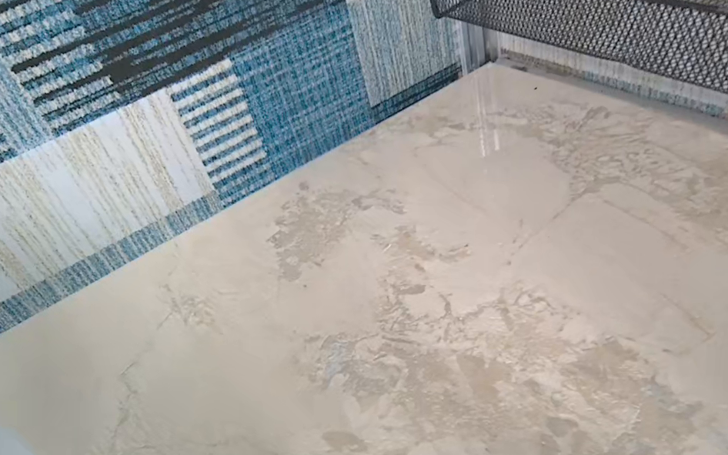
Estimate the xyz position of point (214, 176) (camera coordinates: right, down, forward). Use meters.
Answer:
(-0.165, -0.048, 0.598)

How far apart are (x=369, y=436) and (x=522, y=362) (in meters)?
0.098

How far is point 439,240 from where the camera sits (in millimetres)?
405

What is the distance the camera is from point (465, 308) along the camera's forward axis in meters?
0.341

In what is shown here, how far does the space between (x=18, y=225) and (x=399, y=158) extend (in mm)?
374

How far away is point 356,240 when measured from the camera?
1.425 feet

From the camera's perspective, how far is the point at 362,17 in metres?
0.621

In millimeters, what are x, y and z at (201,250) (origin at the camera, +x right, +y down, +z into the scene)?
(-150, 23, 488)

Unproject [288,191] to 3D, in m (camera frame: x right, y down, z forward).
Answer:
(-0.074, -0.030, 0.531)

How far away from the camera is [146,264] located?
1.623ft

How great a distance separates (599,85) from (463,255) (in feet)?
0.839

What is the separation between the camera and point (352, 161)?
0.541 m

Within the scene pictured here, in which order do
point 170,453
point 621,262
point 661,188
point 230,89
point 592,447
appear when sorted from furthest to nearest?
point 230,89 → point 661,188 → point 621,262 → point 170,453 → point 592,447

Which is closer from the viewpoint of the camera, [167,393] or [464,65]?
[167,393]

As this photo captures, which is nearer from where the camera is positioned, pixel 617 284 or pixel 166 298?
pixel 617 284

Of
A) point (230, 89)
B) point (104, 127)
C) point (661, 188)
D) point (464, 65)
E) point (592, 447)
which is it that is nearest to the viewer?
point (592, 447)

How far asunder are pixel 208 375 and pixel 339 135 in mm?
369

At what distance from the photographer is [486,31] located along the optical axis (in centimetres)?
66.6

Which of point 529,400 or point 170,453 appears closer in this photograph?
point 529,400

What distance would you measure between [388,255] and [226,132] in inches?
10.66

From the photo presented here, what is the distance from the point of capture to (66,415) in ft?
1.192

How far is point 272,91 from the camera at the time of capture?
599mm

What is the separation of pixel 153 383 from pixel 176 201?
0.263 metres
